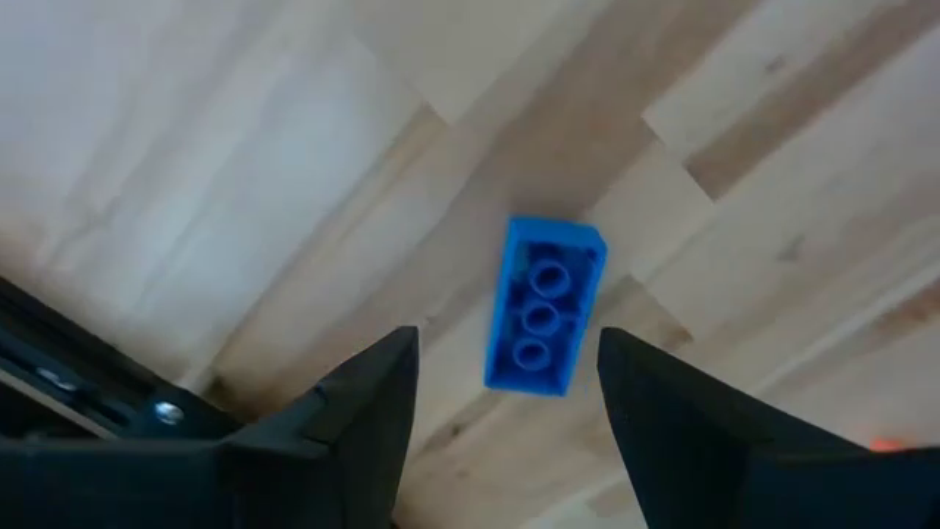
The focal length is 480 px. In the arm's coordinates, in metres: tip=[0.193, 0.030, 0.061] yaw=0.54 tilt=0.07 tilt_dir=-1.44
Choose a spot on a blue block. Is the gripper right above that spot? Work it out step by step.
Blue block: pixel (555, 249)
Where the gripper would land: (507, 254)
Gap right in the image ~ 0.016 m
Gap up in the image ~ 0.002 m
Image right, in the arm's axes = (cos(yaw), sin(yaw)) = (cos(0.54), sin(0.54)) = (0.858, 0.514)
Image up, in the arm's axes = (-sin(yaw), cos(yaw)) = (-0.514, 0.858)
Move = gap right * image right + gap up * image up = 0.016 * (0.858, 0.514) + 0.002 * (-0.514, 0.858) = (0.013, 0.010) m
Target = tip + move = (0.193, 0.030) + (0.013, 0.010) = (0.206, 0.040) m
Distance to move = sqrt(0.013**2 + 0.010**2) = 0.016 m
Lined up (within 0.02 m)? 0.016 < 0.02, so yes
